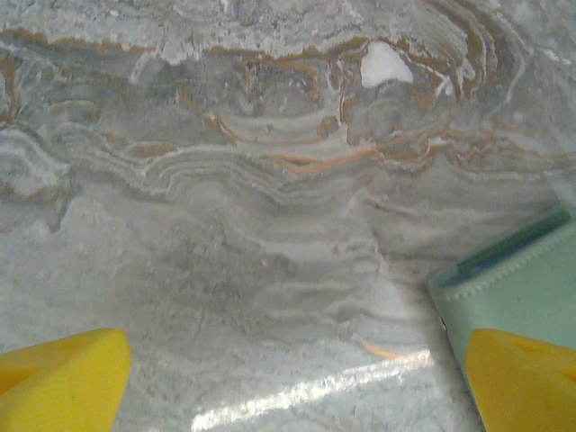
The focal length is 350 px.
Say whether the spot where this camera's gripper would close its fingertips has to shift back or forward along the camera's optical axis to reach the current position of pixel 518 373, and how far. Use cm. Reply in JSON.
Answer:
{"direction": "back", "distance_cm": 2.1}

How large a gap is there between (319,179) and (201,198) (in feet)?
0.147

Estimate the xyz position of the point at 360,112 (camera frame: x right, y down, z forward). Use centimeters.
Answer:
(2.6, -4.0, 13.7)

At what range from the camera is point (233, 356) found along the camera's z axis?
130mm

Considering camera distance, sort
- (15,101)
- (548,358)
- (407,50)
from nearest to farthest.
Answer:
(548,358) < (15,101) < (407,50)

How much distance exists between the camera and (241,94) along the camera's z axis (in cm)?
13.0

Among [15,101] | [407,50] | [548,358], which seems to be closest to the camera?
[548,358]

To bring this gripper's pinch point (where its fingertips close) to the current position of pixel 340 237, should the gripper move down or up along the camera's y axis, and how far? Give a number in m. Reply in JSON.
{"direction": "up", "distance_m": 0.027}

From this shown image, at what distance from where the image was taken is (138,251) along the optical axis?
124mm

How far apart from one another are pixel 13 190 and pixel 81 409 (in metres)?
0.082

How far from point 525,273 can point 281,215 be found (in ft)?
0.298

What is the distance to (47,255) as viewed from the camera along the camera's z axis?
12.0 cm

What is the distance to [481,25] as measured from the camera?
0.145 m

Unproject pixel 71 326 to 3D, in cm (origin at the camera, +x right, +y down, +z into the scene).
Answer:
(-7.6, 3.8, 12.1)

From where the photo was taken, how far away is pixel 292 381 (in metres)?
0.133

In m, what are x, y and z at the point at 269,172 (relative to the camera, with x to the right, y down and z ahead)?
(-0.008, -0.016, 0.132)

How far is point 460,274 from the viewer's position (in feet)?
0.460

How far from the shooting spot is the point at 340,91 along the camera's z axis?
0.446ft

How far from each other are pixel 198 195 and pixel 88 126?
0.044 m

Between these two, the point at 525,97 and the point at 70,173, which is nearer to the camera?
the point at 70,173

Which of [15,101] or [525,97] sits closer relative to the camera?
[15,101]

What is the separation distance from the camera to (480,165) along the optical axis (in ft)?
0.477

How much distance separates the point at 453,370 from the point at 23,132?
18.4cm

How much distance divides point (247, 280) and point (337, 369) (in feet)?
0.163

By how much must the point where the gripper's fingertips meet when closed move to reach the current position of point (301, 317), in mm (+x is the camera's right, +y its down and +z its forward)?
(2, 3, 41)

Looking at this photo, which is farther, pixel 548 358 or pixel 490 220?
pixel 490 220

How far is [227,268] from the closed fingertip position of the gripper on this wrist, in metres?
0.047
